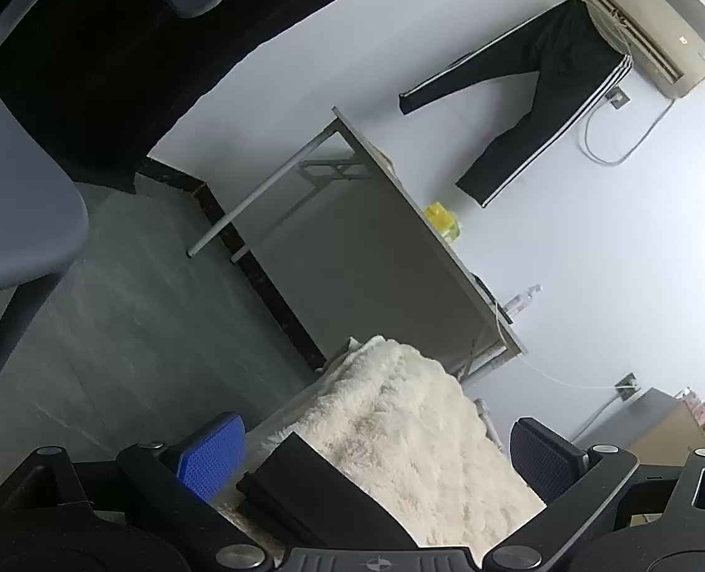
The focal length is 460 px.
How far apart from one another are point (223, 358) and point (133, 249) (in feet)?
1.488

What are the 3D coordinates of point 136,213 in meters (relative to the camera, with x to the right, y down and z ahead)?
(-0.770, -0.265, 1.532)

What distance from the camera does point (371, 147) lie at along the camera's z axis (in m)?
1.550

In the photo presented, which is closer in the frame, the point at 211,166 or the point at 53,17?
the point at 53,17

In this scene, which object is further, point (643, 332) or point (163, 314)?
point (643, 332)

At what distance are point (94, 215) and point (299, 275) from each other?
93.5 cm

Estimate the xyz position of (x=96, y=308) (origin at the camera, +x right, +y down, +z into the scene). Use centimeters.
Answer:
(-64.0, 4.8, 104.2)

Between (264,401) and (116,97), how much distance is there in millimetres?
1077

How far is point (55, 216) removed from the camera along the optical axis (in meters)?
0.350

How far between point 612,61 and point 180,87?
5.617 ft

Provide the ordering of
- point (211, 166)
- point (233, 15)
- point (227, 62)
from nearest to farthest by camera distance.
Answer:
point (233, 15) < point (227, 62) < point (211, 166)

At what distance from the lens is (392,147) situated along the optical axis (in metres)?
1.916

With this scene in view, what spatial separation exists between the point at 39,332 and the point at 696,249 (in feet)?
7.520

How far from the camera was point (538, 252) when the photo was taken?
5.797ft

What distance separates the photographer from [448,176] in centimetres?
186.0

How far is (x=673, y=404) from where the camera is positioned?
1317mm

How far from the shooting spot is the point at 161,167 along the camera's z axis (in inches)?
71.60

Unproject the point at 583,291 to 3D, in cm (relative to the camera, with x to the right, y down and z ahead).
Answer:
(92.8, 1.5, 172.1)

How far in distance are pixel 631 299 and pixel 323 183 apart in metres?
1.379

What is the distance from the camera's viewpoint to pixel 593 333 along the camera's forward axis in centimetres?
170.5

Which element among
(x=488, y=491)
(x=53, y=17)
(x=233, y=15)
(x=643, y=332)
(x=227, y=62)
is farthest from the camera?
(x=643, y=332)

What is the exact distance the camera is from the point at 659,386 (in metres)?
1.625

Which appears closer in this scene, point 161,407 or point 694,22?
point 161,407
